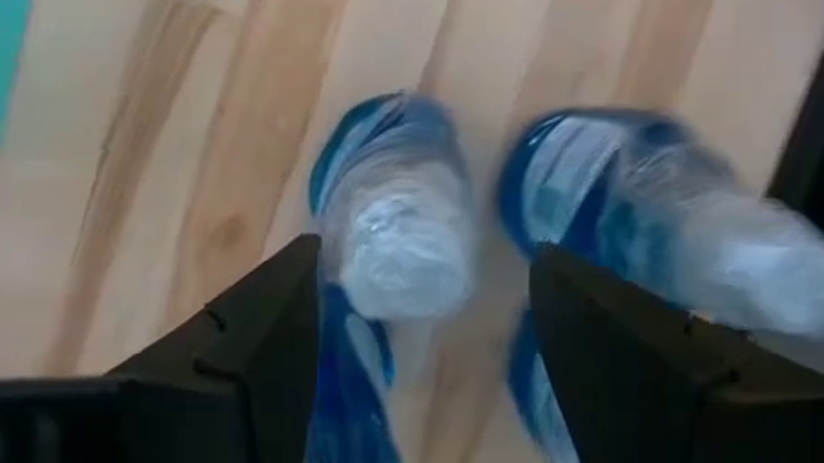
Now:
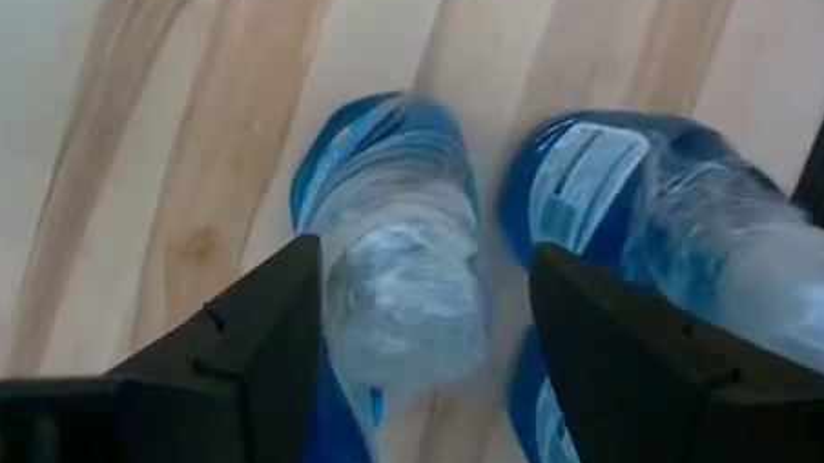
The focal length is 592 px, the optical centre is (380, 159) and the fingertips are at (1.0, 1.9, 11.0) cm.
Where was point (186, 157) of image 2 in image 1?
[216, 152]
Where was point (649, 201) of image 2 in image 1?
[620, 181]
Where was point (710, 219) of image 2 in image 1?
[667, 192]
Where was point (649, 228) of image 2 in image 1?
[619, 204]
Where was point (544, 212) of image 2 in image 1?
[535, 197]
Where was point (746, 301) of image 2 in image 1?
[690, 258]
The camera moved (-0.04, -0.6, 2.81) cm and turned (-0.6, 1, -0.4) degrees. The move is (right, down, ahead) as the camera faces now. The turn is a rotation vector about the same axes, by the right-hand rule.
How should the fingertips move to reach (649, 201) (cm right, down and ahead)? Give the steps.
Match in image 1: (620, 181)
Lens distortion: small
With the camera's turn undone = (620, 181) rotated by (0.6, -1, 0.4) degrees = (608, 176)
Parallax in x = 608 - 649 = -41 px
Pixels from centre = 608 - 380 = 228 px
Depth = (focal length × move right - pixels from centre × move ahead) / parallax = (592 × (-0.04) - 228 × 2.81) / (-41) = (-23.68 - 640.68) / (-41) = -664.36 / (-41) = 16.2 cm
Right of the camera = (x - centre x) × depth / focal length = (649 - 380) × 16.2 / 592 = 7.4 cm
Down from the camera = (y - centre y) × depth / focal length = (201 - 159) × 16.2 / 592 = 1.1 cm
Offset = (right, down, depth) - fingertips = (7.4, 1.1, 16.2) - (1.0, 1.9, 11.0) = (6.4, -0.8, 5.2) cm
Between the fingers? no
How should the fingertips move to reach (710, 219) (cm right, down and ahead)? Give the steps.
Match in image 1: (667, 192)
Lens distortion: small
With the camera's turn undone = (667, 192) rotated by (0.6, -1, 0.4) degrees = (654, 187)
Parallax in x = 654 - 710 = -56 px
Pixels from centre = 654 - 380 = 274 px
Depth = (focal length × move right - pixels from centre × move ahead) / parallax = (592 × (-0.04) - 274 × 2.81) / (-56) = (-23.68 - 769.94) / (-56) = -793.62 / (-56) = 14.2 cm
Right of the camera = (x - centre x) × depth / focal length = (710 - 380) × 14.2 / 592 = 7.9 cm
Down from the camera = (y - centre y) × depth / focal length = (219 - 159) × 14.2 / 592 = 1.4 cm
Offset = (right, down, depth) - fingertips = (7.9, 1.4, 14.2) - (1.0, 1.9, 11.0) = (6.9, -0.5, 3.2) cm
Between the fingers? no
